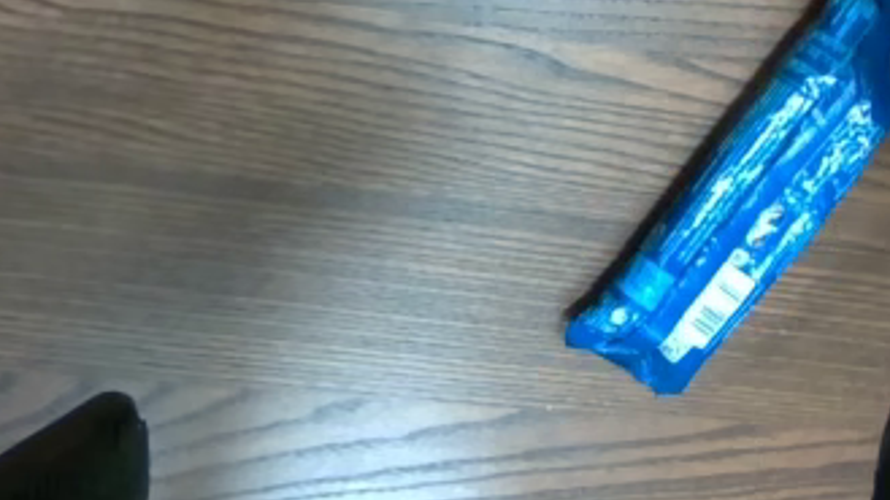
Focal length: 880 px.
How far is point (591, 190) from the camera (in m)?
0.375
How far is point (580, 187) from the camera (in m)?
0.374
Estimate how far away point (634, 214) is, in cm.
38.0
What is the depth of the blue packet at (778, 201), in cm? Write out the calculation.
Physical size ≈ 5.7 cm
Opposite edges: (713, 152), (819, 232)
Apparent size = sqrt((819 - 713)^2 + (232 - 152)^2) = 133 px
Depth = focal length * physical size / apparent size = 880 * 5.7 / 133 = 37.7 cm
